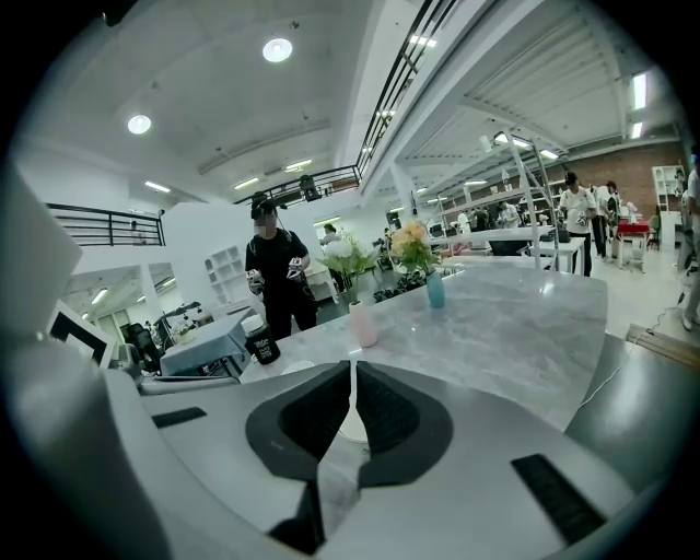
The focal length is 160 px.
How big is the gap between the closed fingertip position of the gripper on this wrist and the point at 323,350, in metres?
0.414

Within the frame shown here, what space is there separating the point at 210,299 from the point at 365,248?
13.192 ft

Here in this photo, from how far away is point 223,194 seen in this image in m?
4.076

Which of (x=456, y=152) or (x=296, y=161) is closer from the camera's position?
(x=456, y=152)

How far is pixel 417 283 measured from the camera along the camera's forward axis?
8.207ft

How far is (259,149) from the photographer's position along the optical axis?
3849 mm

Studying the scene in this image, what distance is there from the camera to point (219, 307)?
2.928m

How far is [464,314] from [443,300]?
0.088m

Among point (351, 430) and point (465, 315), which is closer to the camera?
point (351, 430)

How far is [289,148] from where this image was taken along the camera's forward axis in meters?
4.144

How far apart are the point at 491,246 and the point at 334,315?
2.858 metres

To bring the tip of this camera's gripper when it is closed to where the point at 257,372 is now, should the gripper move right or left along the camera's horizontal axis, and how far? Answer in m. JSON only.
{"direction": "left", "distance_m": 0.298}

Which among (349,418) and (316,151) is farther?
(316,151)

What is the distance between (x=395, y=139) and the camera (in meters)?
2.248

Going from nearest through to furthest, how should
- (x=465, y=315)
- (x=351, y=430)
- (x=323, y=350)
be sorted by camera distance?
(x=351, y=430) → (x=465, y=315) → (x=323, y=350)

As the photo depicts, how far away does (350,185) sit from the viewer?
4.885 metres

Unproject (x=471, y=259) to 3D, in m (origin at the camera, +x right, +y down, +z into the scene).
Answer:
(1.934, -0.362, 2.379)

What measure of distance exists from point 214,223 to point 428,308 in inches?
165.07

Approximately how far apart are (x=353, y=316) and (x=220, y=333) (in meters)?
1.113

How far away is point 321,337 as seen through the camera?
56.7 cm

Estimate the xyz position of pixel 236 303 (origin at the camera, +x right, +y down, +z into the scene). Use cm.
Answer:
(-239.7, 44.5, 292.9)

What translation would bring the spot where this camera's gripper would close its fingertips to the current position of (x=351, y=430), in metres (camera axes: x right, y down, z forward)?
(0.002, 0.184, 0.103)

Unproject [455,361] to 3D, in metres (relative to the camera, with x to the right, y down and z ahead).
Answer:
(0.200, 0.159, 0.280)

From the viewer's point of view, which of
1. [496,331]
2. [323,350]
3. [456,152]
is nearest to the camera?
[496,331]

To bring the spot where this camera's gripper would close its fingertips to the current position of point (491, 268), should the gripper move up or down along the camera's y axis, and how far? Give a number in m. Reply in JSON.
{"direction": "up", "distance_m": 0.117}

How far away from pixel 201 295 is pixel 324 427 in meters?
4.299

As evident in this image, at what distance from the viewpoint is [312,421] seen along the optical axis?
0.067 meters
